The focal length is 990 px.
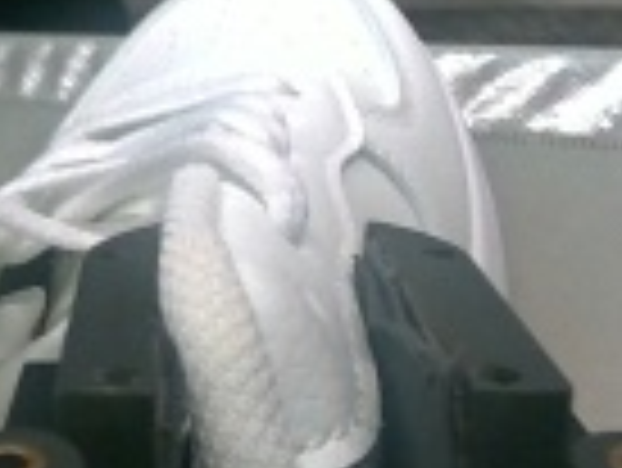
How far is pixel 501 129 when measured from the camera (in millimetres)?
238

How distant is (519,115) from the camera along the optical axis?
239 mm

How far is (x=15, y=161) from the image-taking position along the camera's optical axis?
0.904 ft

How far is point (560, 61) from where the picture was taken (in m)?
0.25

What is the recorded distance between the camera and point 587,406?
18.9cm

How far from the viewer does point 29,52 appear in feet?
1.01

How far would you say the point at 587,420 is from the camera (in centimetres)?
18.7

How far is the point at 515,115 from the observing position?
0.786ft

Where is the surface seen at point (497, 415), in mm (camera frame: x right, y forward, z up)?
(13, 73, -13)

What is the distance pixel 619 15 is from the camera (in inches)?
59.67
